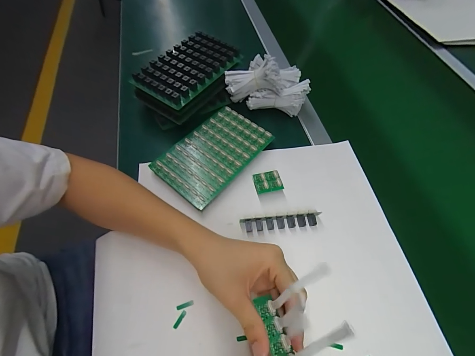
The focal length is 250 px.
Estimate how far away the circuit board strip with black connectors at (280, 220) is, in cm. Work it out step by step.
Edges: (239, 221), (321, 213)
Real size ≈ 12.2 cm
Size in the image = √((321 - 239)² + (221 - 213)²) = 82 px
Distance = focal length · real size / size in the image = 250 · 12.2 / 82 = 37.2 cm
